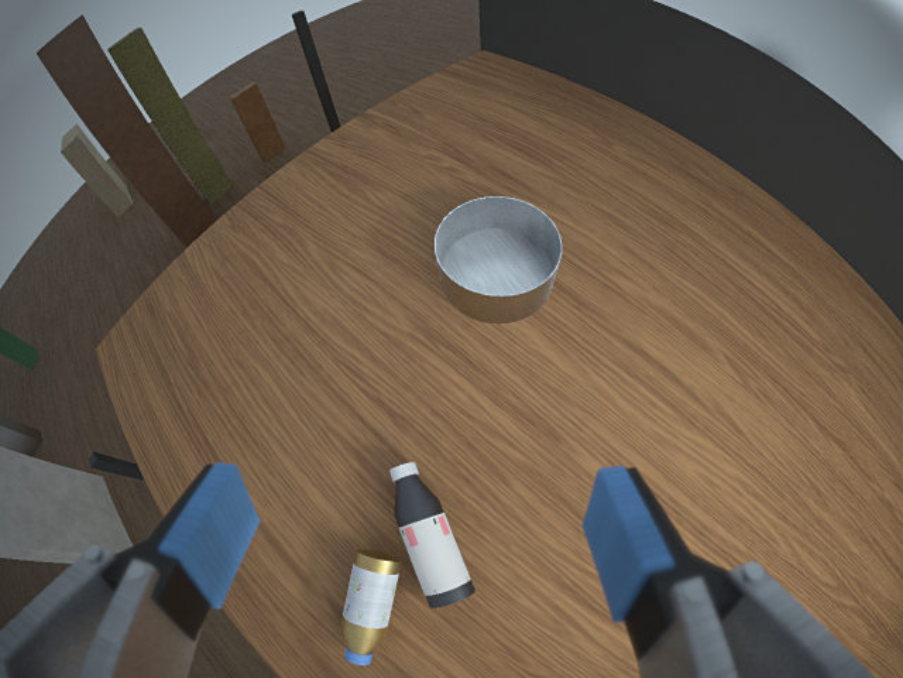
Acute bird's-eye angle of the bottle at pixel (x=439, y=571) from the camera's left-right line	69 deg
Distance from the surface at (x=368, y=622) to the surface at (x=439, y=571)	0.097m
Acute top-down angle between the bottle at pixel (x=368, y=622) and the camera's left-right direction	79 deg
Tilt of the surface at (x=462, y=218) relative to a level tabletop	89 deg
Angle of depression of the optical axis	65 deg
